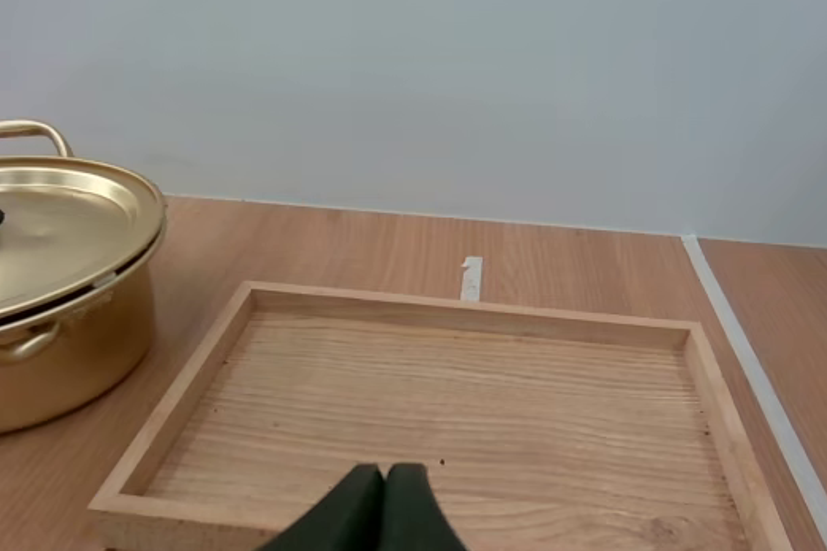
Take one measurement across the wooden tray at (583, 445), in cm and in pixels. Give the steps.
True size ≈ 26.0 cm
Edge pixels: (151, 414), (760, 475)
Apparent size = √((760 - 151)² + (475 - 414)²) = 612 px
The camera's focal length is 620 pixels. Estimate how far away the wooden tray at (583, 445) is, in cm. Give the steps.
Depth = focal length · true size / apparent size = 620 · 26.0 / 612 = 26.3 cm
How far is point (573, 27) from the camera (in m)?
0.395
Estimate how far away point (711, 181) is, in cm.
45.1
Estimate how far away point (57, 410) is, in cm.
28.5
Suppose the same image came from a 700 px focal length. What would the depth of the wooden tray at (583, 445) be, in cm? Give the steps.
Depth = focal length · true size / apparent size = 700 · 26.0 / 612 = 29.7 cm
